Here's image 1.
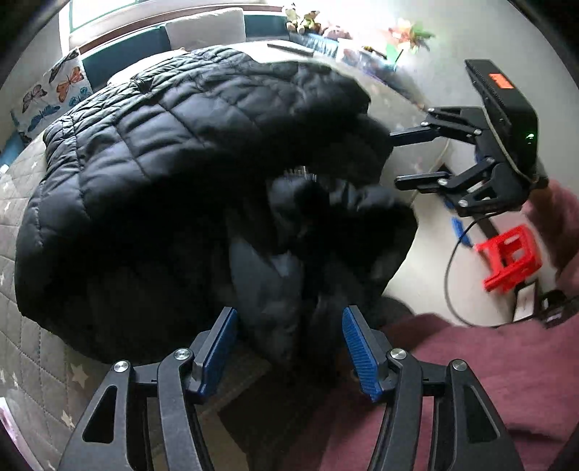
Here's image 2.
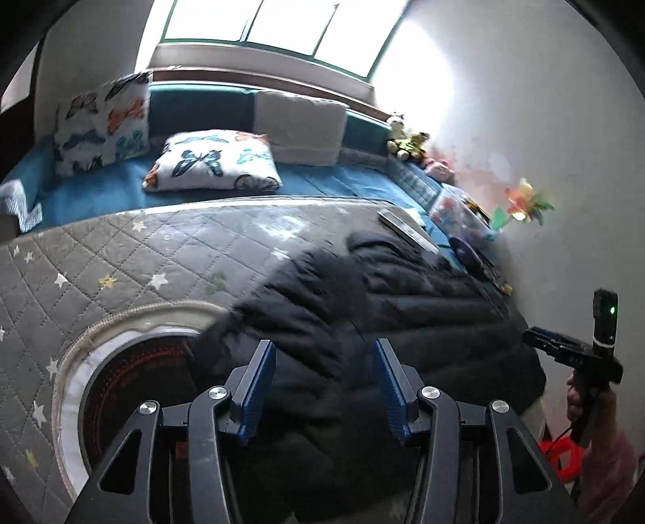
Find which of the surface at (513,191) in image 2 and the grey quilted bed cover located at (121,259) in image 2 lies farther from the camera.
the surface at (513,191) in image 2
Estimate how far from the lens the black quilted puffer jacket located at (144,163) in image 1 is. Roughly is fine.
14 centimetres
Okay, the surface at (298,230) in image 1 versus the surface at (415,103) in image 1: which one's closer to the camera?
the surface at (298,230) in image 1
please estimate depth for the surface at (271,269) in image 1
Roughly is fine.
14 centimetres
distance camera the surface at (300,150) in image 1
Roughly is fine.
20 centimetres
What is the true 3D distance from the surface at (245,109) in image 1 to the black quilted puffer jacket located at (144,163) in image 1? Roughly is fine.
10 centimetres
